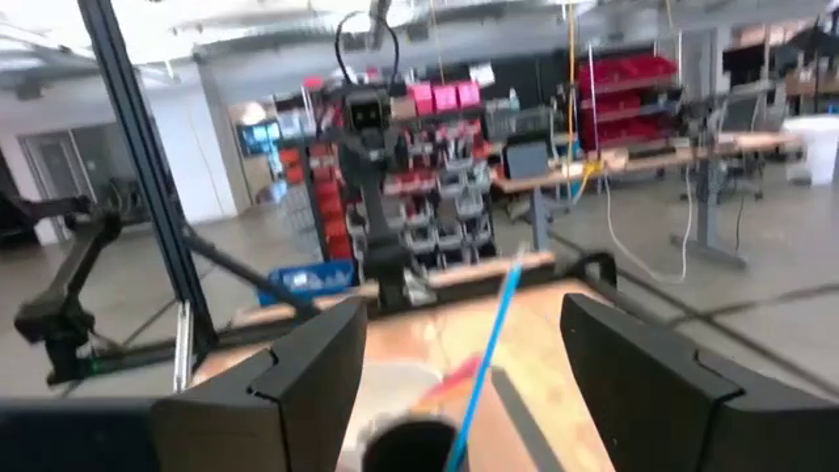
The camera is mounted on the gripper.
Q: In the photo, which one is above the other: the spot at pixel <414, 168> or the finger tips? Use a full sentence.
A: The spot at pixel <414, 168> appears above the finger tips in the photo.
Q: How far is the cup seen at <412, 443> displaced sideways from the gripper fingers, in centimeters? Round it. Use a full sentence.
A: The left/right displacement of the cup seen at <412, 443> relative to the tool tip is 2cm to the left.
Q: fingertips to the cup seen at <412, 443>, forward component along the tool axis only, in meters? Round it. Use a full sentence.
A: Only counting the approach direction, the cup seen at <412, 443> is forward of the fingertip plane by 0.16m.
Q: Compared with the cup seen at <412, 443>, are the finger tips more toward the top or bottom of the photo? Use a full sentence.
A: The finger tips are closer to the top edge than the cup seen at <412, 443>.
